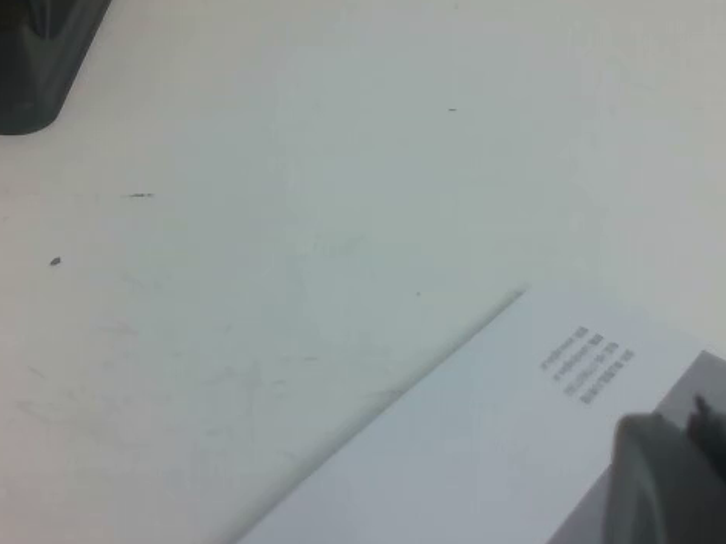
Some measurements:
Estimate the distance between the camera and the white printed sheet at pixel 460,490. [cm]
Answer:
25.3 centimetres or so.
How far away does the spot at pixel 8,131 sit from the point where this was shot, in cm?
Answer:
Looks like 39.1 centimetres.
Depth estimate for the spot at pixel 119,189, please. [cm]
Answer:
Depth: 36.2 centimetres.
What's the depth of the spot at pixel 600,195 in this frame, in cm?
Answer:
About 36.7 centimetres from the camera.
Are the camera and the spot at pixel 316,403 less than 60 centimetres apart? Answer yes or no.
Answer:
yes
